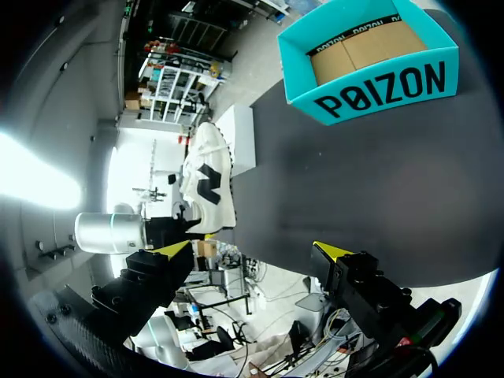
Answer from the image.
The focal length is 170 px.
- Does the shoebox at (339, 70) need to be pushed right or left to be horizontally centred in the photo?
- Left.
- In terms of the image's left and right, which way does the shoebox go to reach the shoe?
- Left.
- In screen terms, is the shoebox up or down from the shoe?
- Up.
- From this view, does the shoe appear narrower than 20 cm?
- Yep.
